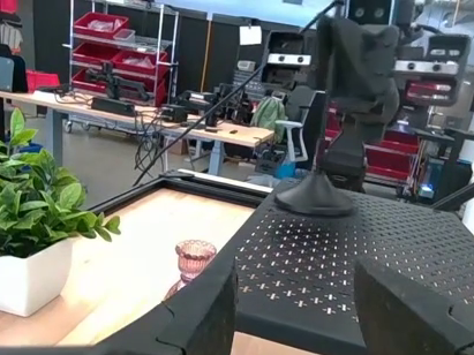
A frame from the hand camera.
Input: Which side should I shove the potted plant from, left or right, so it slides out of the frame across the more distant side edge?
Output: left
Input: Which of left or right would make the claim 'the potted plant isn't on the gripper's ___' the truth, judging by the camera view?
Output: right
